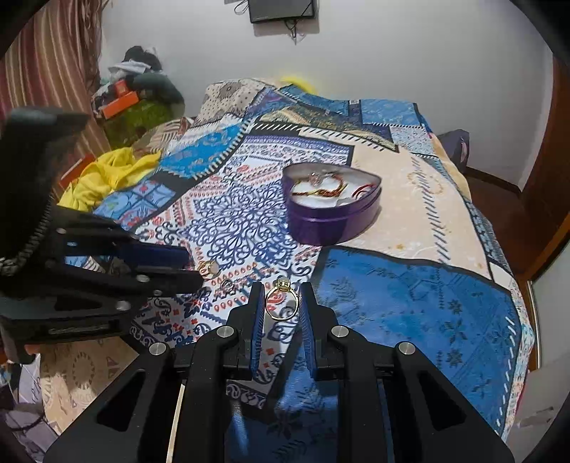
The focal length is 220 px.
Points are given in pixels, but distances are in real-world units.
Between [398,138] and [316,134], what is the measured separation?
1.176ft

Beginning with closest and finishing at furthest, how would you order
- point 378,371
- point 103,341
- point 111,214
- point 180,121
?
point 378,371, point 103,341, point 111,214, point 180,121

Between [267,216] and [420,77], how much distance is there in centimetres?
145.8

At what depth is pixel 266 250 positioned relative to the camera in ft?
0.590

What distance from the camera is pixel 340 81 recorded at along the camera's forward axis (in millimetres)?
1089

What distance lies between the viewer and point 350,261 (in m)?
0.155

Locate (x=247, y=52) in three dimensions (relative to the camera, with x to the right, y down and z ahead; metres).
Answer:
(-0.197, -1.202, 1.064)

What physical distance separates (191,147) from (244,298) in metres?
0.268

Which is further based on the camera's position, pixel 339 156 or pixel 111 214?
pixel 339 156

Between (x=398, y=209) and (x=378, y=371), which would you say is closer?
(x=378, y=371)

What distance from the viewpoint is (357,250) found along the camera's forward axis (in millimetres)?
164

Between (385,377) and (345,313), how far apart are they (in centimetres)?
6.9

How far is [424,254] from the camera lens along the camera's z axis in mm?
152

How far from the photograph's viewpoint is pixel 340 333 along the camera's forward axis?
75 mm

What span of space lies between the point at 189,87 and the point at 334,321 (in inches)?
72.99

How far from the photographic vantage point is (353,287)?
0.460ft

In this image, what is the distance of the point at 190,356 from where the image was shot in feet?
0.221

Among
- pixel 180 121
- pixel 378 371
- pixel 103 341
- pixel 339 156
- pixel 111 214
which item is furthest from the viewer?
pixel 180 121

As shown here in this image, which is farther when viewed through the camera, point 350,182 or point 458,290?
point 350,182

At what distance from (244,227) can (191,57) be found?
1.703m

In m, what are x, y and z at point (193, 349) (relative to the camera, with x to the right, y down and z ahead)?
(-0.031, 0.043, 0.071)

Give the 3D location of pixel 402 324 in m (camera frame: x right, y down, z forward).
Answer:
(0.078, 0.056, 0.113)

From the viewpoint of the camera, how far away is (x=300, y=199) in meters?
0.175
